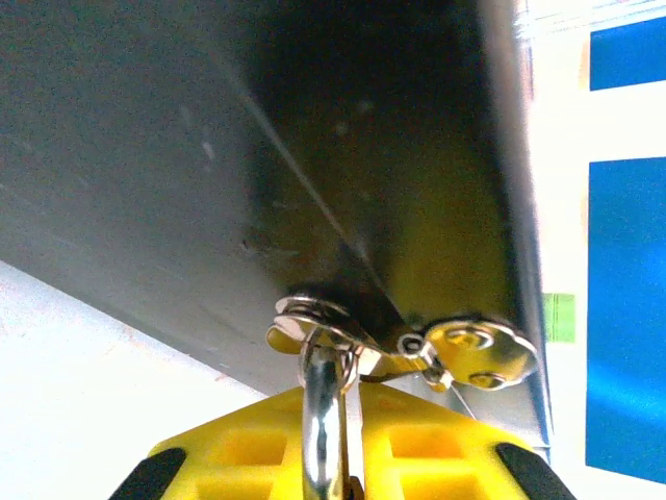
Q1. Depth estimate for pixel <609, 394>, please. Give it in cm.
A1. about 53.3 centimeters

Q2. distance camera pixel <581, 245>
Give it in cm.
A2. about 57.9 centimeters

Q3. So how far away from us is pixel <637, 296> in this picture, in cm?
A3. about 53.8 centimeters

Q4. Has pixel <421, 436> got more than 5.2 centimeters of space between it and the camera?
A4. yes

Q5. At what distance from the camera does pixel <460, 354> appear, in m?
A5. about 0.068 meters

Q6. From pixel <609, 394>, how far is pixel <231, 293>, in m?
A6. about 0.622 meters

